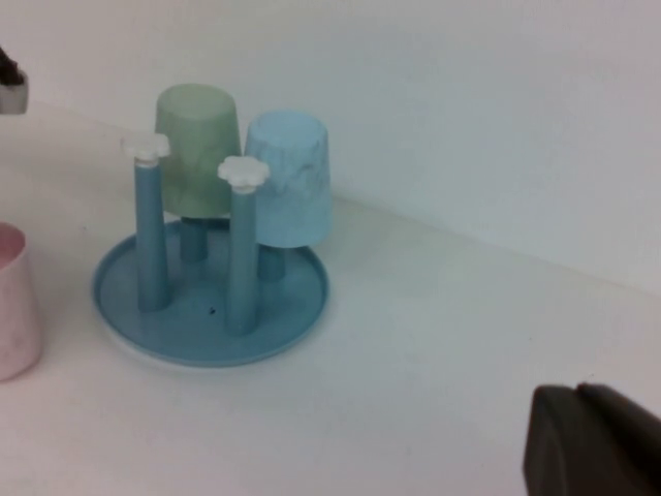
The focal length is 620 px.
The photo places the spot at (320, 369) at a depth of 44.7 cm.
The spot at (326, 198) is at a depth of 45.6 cm.
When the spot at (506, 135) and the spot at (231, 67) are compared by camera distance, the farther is the spot at (231, 67).
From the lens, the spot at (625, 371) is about 46.9 cm away.
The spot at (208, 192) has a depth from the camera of 45.6 cm.
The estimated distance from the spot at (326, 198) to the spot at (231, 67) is 23.1 cm.
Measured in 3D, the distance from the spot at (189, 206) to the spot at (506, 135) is 26.3 cm.
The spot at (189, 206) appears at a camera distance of 46.3 cm.
